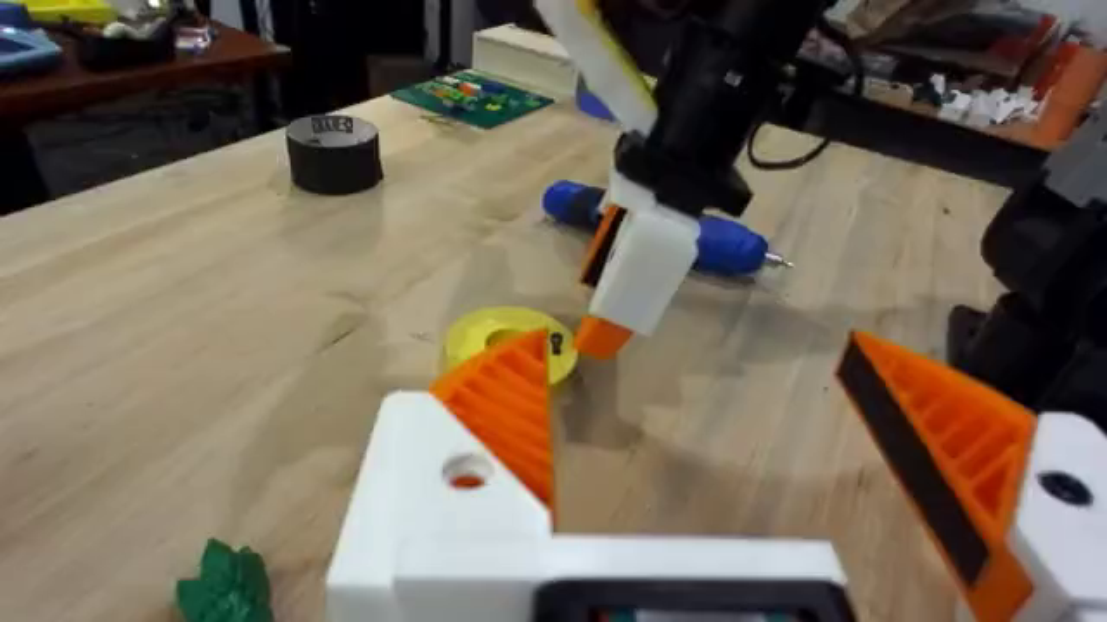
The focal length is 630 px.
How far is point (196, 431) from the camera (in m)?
0.356
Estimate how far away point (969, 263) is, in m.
0.640
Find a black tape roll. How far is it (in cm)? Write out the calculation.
Location: (332, 139)
Edge pixels: (290, 159), (378, 150)
Size in pixels = √((378 - 290)² + (159 - 150)²) = 88 px
Physical size ≈ 8.0 cm
Depth = focal length × physical size / size in pixels = 630 × 8.0 / 88 = 57.3 cm
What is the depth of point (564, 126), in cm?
82.5
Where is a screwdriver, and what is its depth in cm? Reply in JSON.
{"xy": [735, 253], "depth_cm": 53.4}
